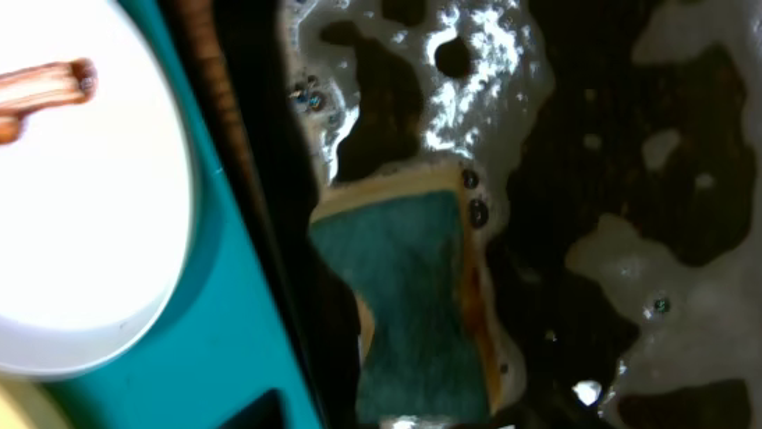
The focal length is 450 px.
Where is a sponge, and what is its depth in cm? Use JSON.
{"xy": [413, 321], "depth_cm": 16.8}
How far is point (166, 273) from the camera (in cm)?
20.8
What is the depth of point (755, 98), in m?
0.15
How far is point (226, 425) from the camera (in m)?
0.07
